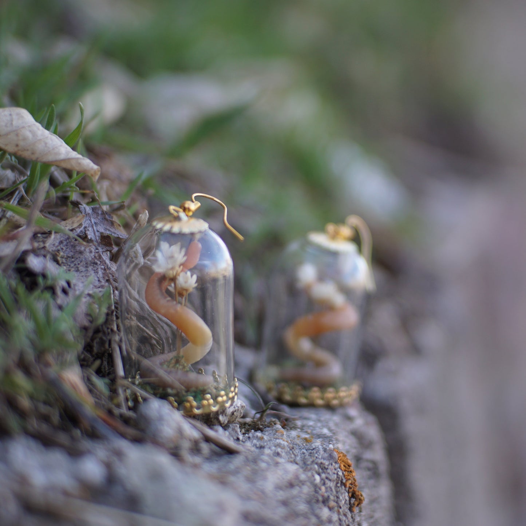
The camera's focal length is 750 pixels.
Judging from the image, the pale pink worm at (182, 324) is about 24 millimetres long.
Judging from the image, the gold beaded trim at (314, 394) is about 19 millimetres long.
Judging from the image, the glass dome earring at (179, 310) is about 36 millimetres long.
